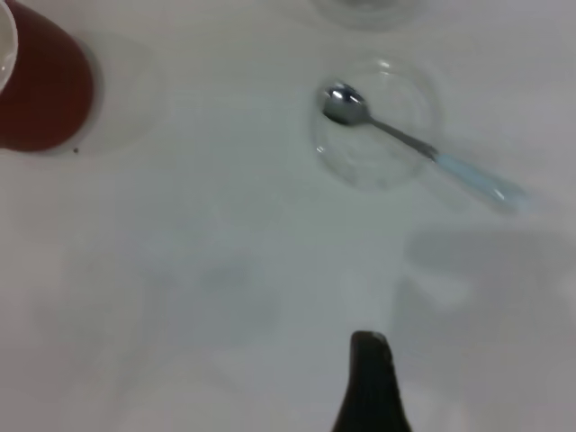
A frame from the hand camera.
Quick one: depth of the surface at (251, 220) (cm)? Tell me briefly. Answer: About 38.8cm from the camera.
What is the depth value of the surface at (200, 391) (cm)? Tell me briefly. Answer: Close to 38.4cm.
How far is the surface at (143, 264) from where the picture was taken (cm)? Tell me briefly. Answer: Roughly 39.8cm.
